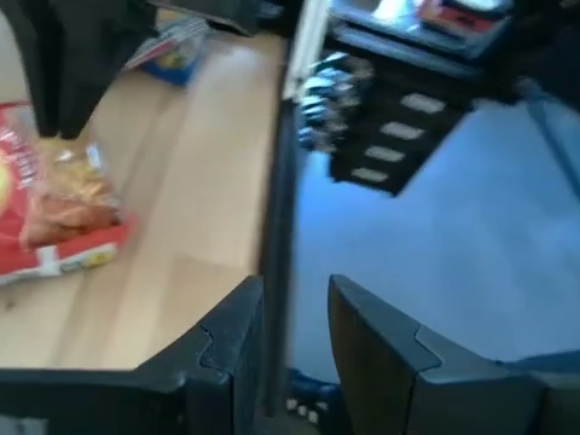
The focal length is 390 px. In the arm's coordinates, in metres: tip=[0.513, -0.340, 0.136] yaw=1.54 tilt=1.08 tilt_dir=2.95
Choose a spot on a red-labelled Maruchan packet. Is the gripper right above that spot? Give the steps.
Red-labelled Maruchan packet: at (7, 216)
Spot straight below the gripper: (206, 411)
Offset right in the picture ≈ -0.118 m
Offset up in the picture ≈ 0.076 m
Picture right, in the arm's axes = (cos(yaw), sin(yaw)) = (cos(1.54), sin(1.54)) = (0.031, 1.000)
Picture up, in the arm's axes = (-sin(yaw), cos(yaw)) = (-1.000, 0.031)
Move = offset right × picture right + offset up × picture up = -0.118 × (0.031, 1.000) + 0.076 × (-1.000, 0.031) = (-0.080, -0.116) m
Target = tip + move = (0.513, -0.340) + (-0.080, -0.116) = (0.433, -0.456) m
Length of the move = √((-0.080)² + (-0.116)²) = 0.141 m
Lined up (within 0.02 m)? 0.141 ≥ 0.02, so no
